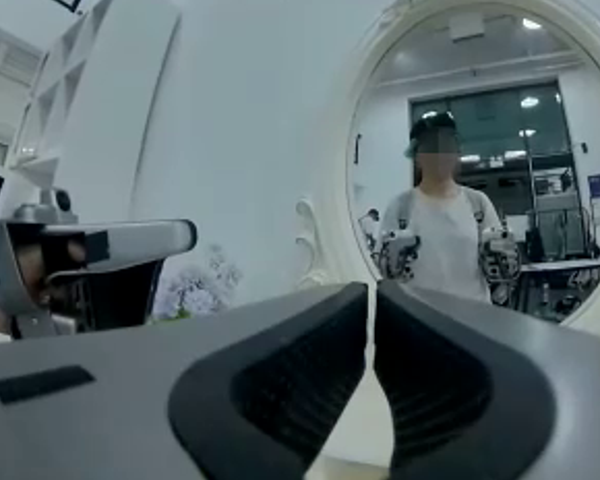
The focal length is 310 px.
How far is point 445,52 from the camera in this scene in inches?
17.31

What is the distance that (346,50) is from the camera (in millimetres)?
546

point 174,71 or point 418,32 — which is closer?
point 418,32

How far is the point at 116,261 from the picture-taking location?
214mm

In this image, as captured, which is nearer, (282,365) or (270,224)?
(282,365)

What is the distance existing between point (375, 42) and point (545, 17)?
30.4 centimetres

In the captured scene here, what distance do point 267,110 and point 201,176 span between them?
0.788 feet

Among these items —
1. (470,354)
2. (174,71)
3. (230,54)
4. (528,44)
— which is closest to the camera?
(470,354)

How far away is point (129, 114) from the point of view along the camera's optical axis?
3.051 feet

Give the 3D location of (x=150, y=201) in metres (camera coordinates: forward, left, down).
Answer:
(0.910, 0.433, -0.091)

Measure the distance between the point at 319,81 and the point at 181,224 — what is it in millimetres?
477

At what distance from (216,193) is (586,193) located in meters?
0.729

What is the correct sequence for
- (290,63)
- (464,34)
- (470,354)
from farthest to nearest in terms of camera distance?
(290,63)
(464,34)
(470,354)

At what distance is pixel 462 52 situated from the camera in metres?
0.423

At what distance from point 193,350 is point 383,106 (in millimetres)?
544

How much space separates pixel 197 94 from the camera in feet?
2.708

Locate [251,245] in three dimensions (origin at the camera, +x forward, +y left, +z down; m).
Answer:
(0.672, 0.099, 0.012)

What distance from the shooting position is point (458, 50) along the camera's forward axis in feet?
1.398

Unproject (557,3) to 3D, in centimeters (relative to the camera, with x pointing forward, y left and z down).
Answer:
(27.3, -38.3, -33.7)

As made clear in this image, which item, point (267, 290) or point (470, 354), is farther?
point (267, 290)

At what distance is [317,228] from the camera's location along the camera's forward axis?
531 millimetres

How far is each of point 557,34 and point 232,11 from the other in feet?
2.831

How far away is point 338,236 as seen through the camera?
0.512 metres
